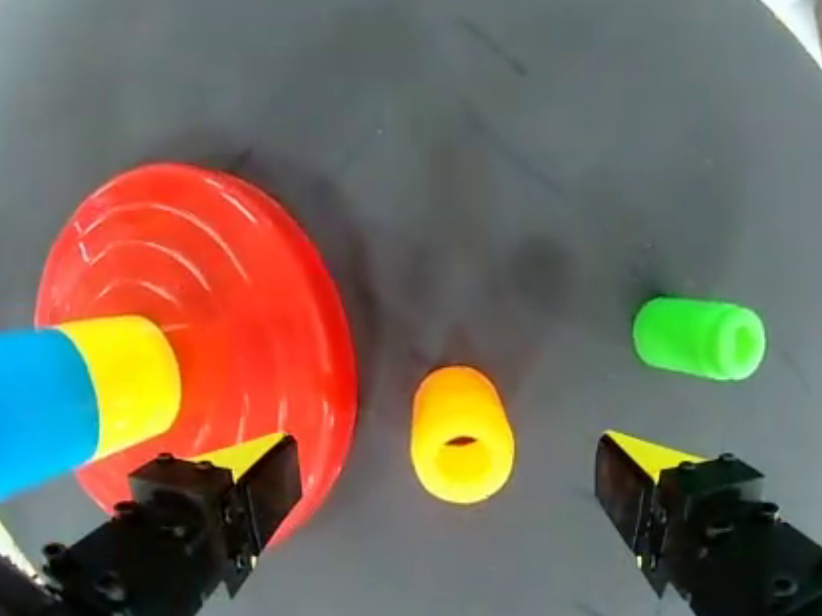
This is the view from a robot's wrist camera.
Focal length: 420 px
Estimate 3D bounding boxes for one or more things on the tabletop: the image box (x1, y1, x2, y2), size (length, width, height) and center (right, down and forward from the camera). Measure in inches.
green plastic cylinder: [633, 298, 766, 382]; [1.1, 0.9, 2.1]; [3.7, 0.4, 4.7] in

